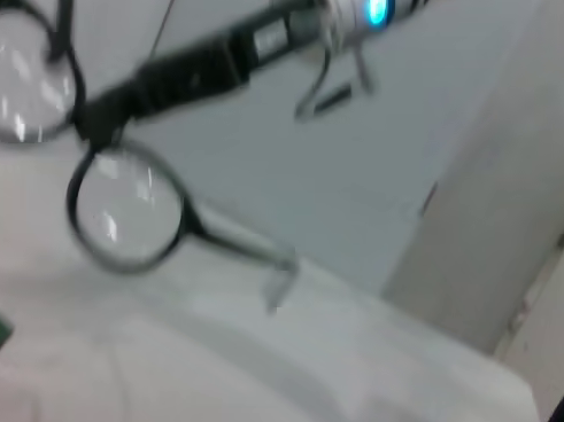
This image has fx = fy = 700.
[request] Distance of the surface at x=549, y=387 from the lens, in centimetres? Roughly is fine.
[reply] approx. 169 centimetres
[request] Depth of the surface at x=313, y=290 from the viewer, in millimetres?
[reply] approx. 748 millimetres
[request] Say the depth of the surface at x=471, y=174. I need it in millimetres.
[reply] approx. 1574 millimetres
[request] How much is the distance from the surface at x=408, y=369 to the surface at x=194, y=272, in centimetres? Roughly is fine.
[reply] approx. 22 centimetres
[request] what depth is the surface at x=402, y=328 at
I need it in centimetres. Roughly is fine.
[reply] approx. 76 centimetres
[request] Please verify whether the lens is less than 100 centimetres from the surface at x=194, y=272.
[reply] yes
